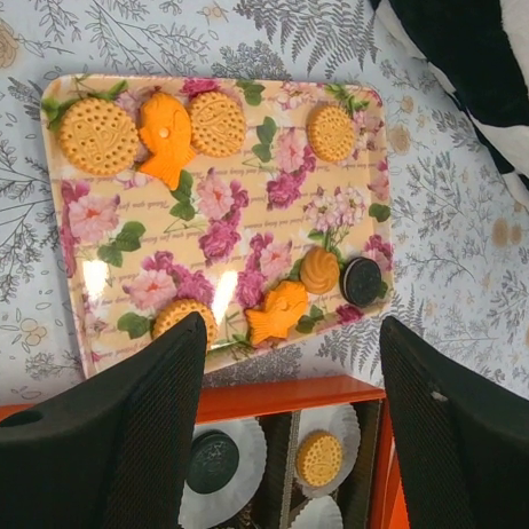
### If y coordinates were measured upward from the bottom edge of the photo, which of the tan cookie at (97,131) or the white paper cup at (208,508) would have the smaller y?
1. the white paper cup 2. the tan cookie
1

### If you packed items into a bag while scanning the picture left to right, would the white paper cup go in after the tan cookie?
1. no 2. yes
2

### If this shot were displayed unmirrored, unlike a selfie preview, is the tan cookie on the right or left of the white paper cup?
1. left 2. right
1

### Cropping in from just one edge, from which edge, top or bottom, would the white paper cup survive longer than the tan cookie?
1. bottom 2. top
2

